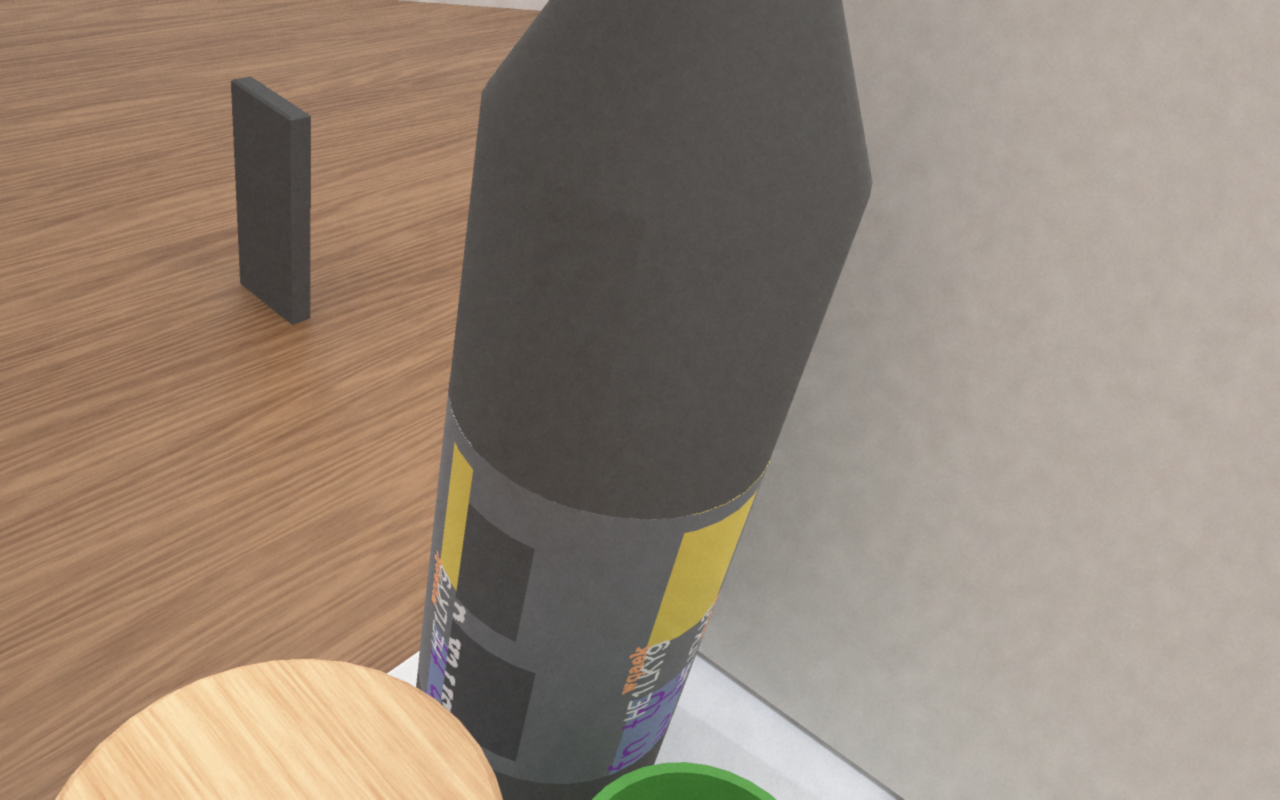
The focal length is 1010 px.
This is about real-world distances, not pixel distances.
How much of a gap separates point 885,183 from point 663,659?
0.477ft

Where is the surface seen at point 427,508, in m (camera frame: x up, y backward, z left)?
(-0.158, -1.464, 0.309)

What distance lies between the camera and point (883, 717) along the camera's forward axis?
0.359 metres

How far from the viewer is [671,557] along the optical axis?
0.250m

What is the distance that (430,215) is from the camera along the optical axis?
6.936 ft

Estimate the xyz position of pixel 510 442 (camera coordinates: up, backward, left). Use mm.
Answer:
(-10, -233, 30)

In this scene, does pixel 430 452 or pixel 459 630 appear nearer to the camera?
pixel 459 630

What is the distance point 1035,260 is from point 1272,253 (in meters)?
0.052

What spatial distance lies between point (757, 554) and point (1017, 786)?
0.375 feet

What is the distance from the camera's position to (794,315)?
0.214 metres

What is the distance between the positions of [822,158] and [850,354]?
0.117 meters

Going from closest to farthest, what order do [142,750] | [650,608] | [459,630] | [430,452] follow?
[142,750] < [650,608] < [459,630] < [430,452]

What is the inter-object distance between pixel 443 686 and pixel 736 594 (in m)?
0.122

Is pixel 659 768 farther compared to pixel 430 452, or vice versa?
pixel 430 452

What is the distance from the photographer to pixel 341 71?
2.586 m

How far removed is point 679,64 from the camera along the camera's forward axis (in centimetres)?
18.4

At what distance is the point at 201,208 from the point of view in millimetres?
1958

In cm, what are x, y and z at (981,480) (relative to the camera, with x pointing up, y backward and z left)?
(-2.4, -29.7, -10.0)

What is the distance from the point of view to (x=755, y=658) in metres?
0.386

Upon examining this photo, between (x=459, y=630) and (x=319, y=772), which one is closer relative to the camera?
(x=319, y=772)

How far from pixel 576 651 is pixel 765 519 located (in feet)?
0.358

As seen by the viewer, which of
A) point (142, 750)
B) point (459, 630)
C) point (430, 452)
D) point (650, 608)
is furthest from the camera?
point (430, 452)

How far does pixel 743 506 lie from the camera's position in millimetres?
258
